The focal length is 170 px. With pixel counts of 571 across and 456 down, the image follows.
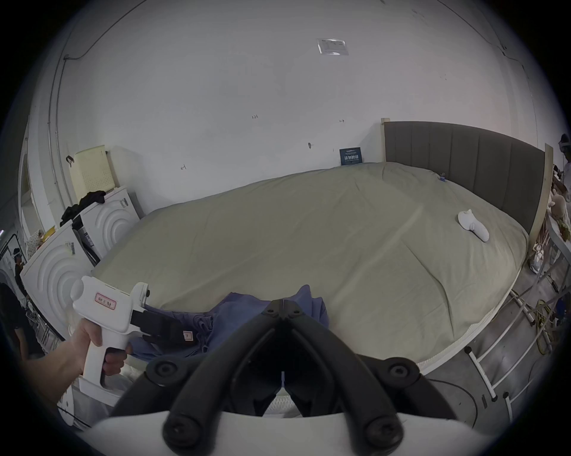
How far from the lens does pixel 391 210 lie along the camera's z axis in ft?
1.558

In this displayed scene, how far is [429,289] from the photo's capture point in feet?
0.750

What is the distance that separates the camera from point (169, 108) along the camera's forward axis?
86.9 cm

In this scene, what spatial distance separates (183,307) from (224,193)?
2.885 feet

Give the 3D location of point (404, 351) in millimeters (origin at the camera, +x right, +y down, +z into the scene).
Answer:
(172, 179, 162)

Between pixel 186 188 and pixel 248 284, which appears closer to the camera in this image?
pixel 248 284

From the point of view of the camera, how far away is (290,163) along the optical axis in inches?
46.14

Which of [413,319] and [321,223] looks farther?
[321,223]

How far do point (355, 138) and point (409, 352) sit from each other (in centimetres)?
131.8

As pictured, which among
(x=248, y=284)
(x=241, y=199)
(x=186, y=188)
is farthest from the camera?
(x=186, y=188)

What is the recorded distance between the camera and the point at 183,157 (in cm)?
108.0

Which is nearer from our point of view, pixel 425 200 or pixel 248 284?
pixel 248 284

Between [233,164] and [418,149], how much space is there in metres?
1.219

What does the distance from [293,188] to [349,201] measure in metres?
0.335

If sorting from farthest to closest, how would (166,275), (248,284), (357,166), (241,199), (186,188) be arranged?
1. (186,188)
2. (357,166)
3. (241,199)
4. (166,275)
5. (248,284)

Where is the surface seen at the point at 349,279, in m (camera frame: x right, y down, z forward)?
(0.125, 0.100, 0.305)

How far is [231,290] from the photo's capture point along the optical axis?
1.099 feet

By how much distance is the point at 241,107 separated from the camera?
3.116ft

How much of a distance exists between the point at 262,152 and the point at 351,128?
0.687 metres

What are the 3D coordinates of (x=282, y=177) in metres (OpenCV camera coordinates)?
(-0.024, -0.332, 1.082)

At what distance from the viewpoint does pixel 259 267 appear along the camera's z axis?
0.385 meters

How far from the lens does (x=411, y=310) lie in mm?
212

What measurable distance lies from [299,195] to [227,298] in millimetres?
545
